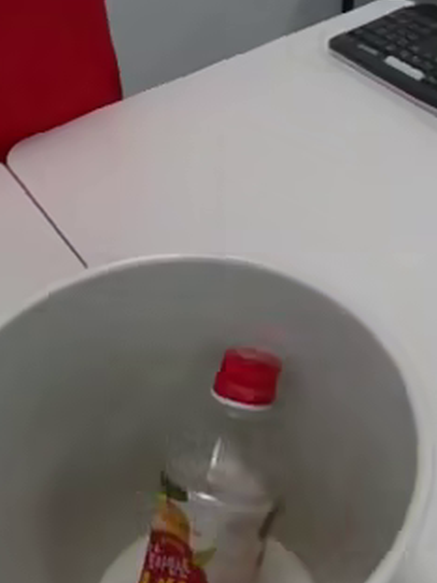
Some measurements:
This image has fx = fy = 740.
**Question:** Find a bottle. Give the pixel, then the depth in mm.
**Answer:** (208, 539), 351 millimetres

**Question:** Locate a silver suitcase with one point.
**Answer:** No silver suitcase in view, so I can't say.

